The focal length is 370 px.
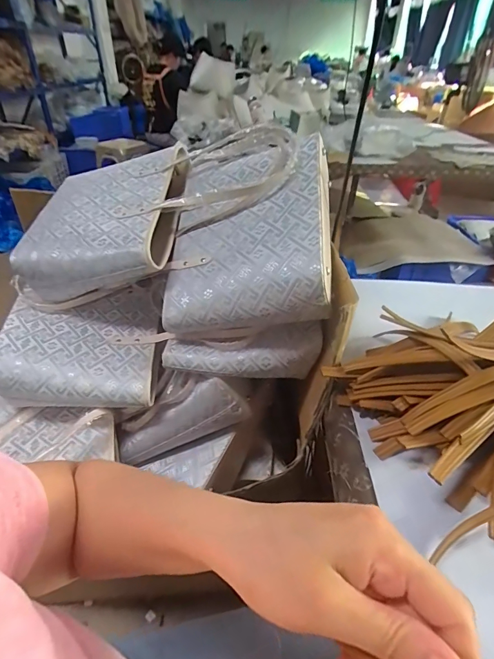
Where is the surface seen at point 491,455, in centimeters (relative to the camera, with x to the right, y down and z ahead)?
(29.6, 15.3, 44.7)

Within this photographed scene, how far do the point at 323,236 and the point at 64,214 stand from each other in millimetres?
472

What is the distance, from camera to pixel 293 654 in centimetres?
41.6

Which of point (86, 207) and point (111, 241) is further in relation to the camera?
point (86, 207)

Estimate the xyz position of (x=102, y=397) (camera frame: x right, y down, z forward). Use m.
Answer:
(-0.238, 0.112, 0.609)

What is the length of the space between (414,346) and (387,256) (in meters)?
1.638

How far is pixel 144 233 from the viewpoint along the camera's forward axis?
1.921ft

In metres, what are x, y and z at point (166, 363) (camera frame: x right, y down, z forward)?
(-0.134, 0.057, 0.616)

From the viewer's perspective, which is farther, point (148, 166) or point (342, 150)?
point (342, 150)

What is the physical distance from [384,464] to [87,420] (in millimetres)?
458

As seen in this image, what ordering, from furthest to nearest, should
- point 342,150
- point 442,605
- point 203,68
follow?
point 203,68
point 342,150
point 442,605

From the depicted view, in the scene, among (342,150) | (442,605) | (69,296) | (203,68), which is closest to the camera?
(442,605)

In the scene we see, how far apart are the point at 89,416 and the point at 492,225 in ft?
7.606

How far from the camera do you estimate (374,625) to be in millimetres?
152

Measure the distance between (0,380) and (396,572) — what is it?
0.636m

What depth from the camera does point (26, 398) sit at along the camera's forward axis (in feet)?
2.010

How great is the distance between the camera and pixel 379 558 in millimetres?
162

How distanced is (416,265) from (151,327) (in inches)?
65.54

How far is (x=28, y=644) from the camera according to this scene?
0.583 ft

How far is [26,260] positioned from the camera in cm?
63.4

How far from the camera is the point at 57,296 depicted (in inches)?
26.52

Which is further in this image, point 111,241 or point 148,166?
point 148,166

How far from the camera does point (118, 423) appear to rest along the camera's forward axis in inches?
27.69
